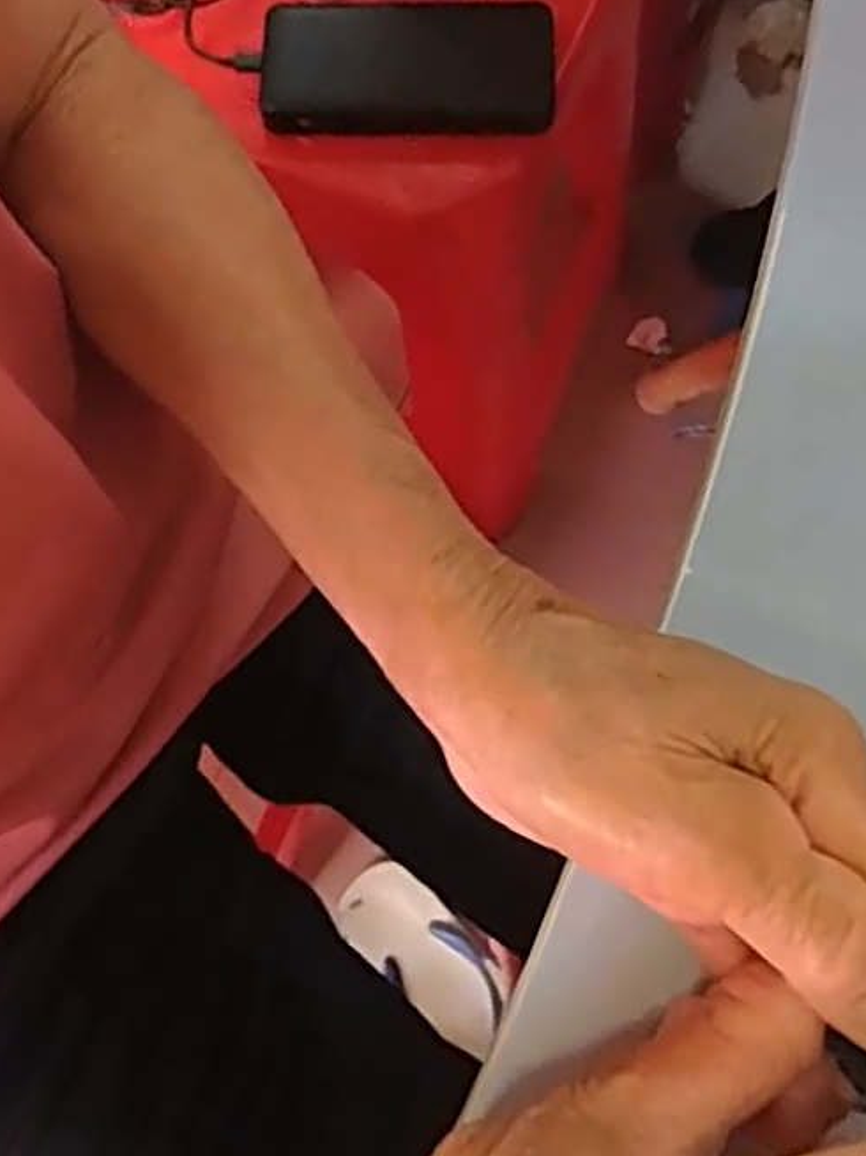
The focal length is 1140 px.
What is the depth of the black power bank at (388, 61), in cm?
60.2
